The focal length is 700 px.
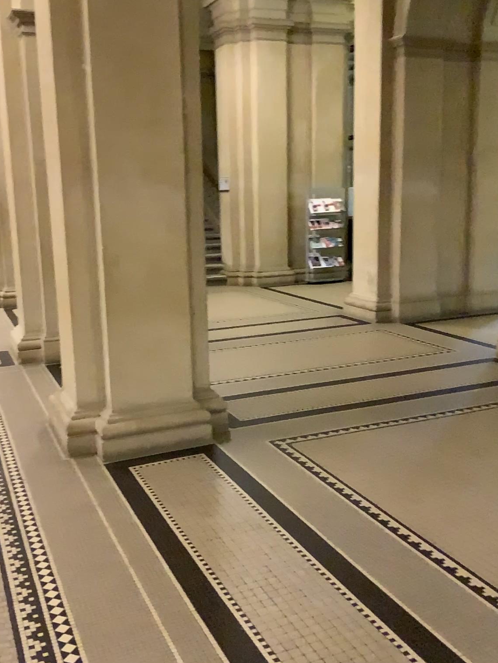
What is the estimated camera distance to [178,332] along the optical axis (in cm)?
438

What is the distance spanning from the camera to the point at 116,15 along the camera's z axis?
12.8 feet

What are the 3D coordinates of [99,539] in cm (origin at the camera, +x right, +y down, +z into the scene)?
(-70, 97, 327)

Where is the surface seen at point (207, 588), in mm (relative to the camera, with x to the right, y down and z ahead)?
(-167, 1040, 2864)

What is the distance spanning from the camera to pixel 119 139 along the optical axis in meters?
4.04

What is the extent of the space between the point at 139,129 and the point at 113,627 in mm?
2720

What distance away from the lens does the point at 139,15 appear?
3.93m

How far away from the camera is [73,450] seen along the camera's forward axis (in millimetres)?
4391

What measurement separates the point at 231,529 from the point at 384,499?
833mm

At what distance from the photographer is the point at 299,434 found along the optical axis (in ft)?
15.1

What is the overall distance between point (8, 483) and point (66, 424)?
66 centimetres

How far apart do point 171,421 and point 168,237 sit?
1.15 meters

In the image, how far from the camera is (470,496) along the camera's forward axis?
366cm

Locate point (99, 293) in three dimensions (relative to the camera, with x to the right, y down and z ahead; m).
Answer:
(-0.92, -0.24, 4.26)

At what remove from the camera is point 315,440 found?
4486 mm

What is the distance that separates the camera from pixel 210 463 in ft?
13.7

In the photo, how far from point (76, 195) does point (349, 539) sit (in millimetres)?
2443
